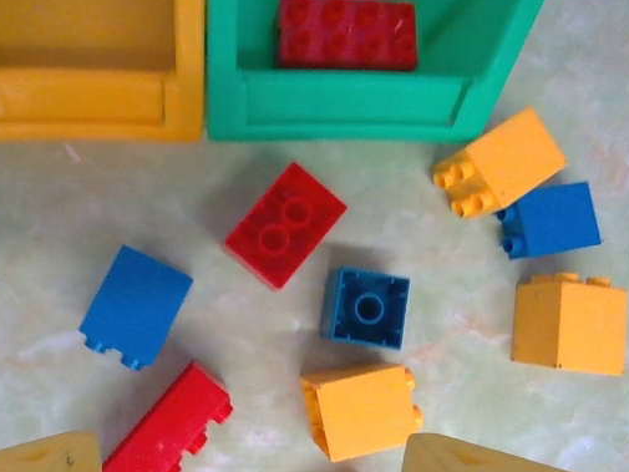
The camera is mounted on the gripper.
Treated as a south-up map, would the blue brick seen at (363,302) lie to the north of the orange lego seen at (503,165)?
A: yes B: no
A

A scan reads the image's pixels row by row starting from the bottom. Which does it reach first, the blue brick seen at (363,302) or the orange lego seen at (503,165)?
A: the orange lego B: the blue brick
B

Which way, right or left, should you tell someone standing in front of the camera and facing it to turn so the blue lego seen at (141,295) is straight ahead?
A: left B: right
B

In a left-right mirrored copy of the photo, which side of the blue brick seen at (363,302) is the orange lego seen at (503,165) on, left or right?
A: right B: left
B

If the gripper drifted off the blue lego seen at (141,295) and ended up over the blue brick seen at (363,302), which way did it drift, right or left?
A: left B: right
B

